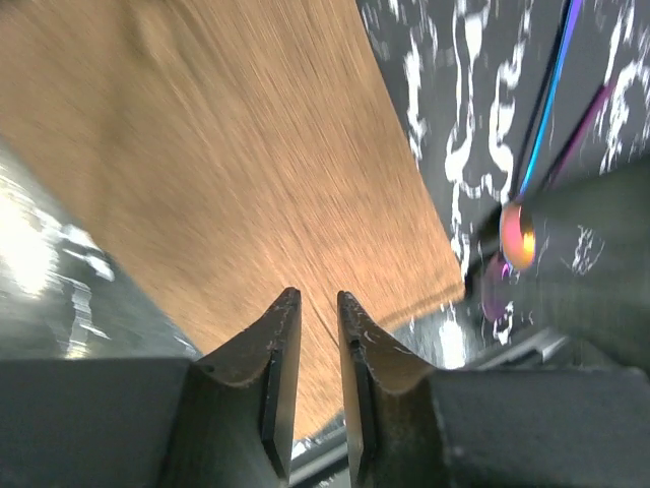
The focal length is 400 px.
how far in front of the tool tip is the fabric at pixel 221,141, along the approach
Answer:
Roughly 0.079m
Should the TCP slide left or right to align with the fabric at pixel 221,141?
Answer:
Left
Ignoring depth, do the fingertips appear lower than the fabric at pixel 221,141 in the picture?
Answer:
Yes
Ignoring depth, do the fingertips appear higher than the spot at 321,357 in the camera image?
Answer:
Yes
